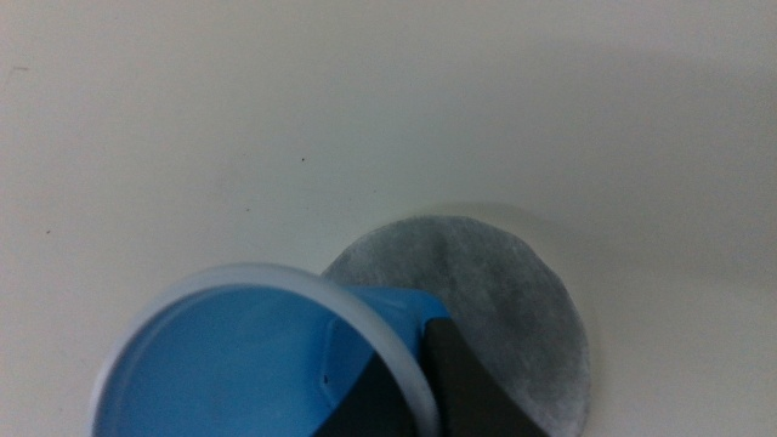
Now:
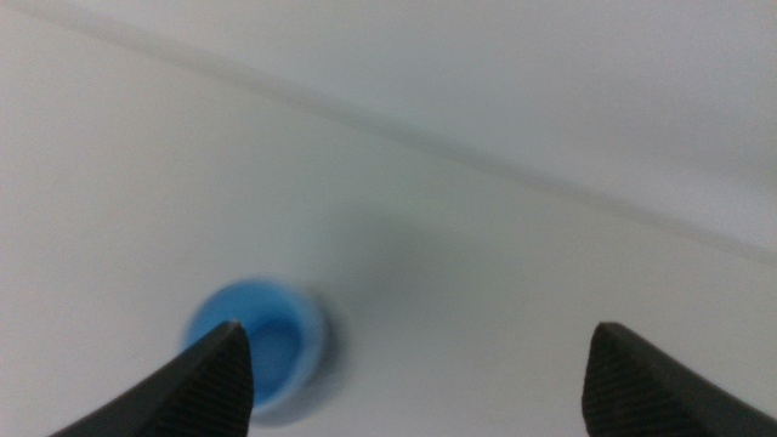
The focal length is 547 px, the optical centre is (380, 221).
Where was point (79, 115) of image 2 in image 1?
out of view
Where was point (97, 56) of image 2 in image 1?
out of view
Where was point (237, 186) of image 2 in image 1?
[293, 29]
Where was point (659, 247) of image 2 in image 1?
out of view
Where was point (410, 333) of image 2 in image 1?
[703, 283]
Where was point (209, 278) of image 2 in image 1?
[261, 207]
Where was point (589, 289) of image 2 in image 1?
out of view
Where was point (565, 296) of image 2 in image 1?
out of view
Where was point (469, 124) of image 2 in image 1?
out of view
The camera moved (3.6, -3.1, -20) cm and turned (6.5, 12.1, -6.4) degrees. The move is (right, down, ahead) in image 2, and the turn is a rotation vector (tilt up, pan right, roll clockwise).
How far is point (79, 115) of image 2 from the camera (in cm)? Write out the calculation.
Match in image 1: out of view, so can't triangulate
Depth by eye ≈ 42.9 cm
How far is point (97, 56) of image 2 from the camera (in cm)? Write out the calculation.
Match in image 1: out of view, so can't triangulate
Depth by eye ≈ 44.5 cm
